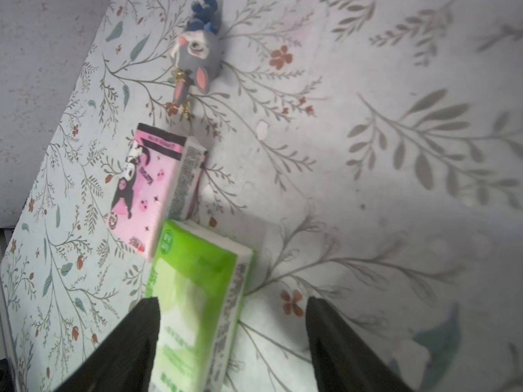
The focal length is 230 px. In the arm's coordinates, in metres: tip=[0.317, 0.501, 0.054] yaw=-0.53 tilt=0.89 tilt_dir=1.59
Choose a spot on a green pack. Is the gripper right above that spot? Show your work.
Green pack: pixel (198, 300)
Where the gripper would land: (265, 299)
Error right in the image ≈ -0.021 m
Error up in the image ≈ 0.002 m
Image right, in the arm's axes = (cos(yaw), sin(yaw)) = (cos(-0.53), sin(-0.53)) = (0.863, -0.506)
Image up, in the arm's axes = (-sin(yaw), cos(yaw)) = (0.506, 0.863)
Move = error right × image right + error up × image up = -0.021 × (0.863, -0.506) + 0.002 × (0.506, 0.863) = (-0.017, 0.012) m
Target = tip + move = (0.317, 0.501) + (-0.017, 0.012) = (0.300, 0.513) m
Distance to move = √((-0.017)² + 0.012²) = 0.021 m
Lined up (within 0.02 m)? 0.021 ≥ 0.02, so no
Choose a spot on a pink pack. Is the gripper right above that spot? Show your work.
Pink pack: pixel (147, 190)
Where the gripper would land: (265, 299)
Error right in the image ≈ -0.063 m
Error up in the image ≈ 0.056 m
Image right, in the arm's axes = (cos(yaw), sin(yaw)) = (cos(-0.53), sin(-0.53)) = (0.863, -0.506)
Image up, in the arm's axes = (-sin(yaw), cos(yaw)) = (0.506, 0.863)
Move = error right × image right + error up × image up = -0.063 × (0.863, -0.506) + 0.056 × (0.506, 0.863) = (-0.026, 0.080) m
Target = tip + move = (0.317, 0.501) + (-0.026, 0.080) = (0.291, 0.581) m
Distance to move = √((-0.026)² + 0.080²) = 0.084 m
Lined up (within 0.02 m)? 0.084 ≥ 0.02, so no
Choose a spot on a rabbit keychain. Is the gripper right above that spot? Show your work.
Rabbit keychain: pixel (198, 51)
Where the gripper would land: (265, 299)
Error right in the image ≈ -0.026 m
Error up in the image ≈ 0.134 m
Image right, in the arm's axes = (cos(yaw), sin(yaw)) = (cos(-0.53), sin(-0.53)) = (0.863, -0.506)
Image up, in the arm's axes = (-sin(yaw), cos(yaw)) = (0.506, 0.863)
Move = error right × image right + error up × image up = -0.026 × (0.863, -0.506) + 0.134 × (0.506, 0.863) = (0.045, 0.129) m
Target = tip + move = (0.317, 0.501) + (0.045, 0.129) = (0.362, 0.630) m
Distance to move = √(0.045² + 0.129²) = 0.137 m
Lined up (within 0.02 m)? 0.137 ≥ 0.02, so no
